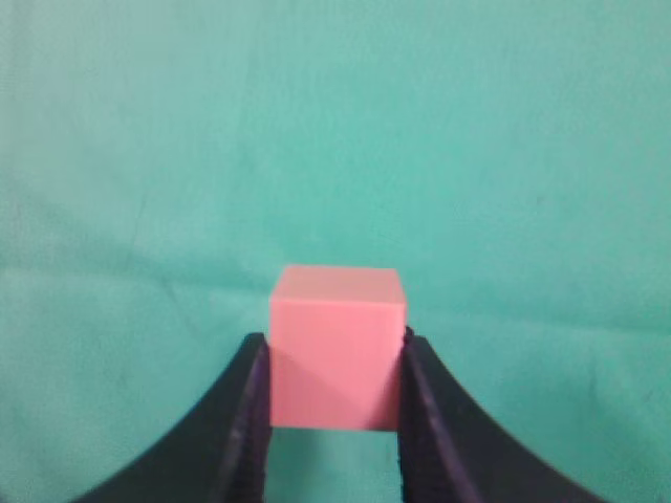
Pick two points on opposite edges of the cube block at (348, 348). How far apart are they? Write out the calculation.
True span ≈ 3.0 cm
Endpoints: (269, 345), (400, 350)
Apparent span = sqrt((400 - 269)^2 + (350 - 345)^2) = 131 px
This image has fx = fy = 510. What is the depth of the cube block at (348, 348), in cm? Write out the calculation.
Distance = focal length * true span / apparent span = 510 * 3.0 / 131 = 11.7 cm
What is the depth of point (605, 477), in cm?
20.2
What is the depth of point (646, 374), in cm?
20.3
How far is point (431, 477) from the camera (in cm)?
6.9
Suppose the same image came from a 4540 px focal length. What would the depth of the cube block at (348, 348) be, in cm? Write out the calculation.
Distance = focal length * true span / apparent span = 4540 * 3.0 / 131 = 104.0 cm
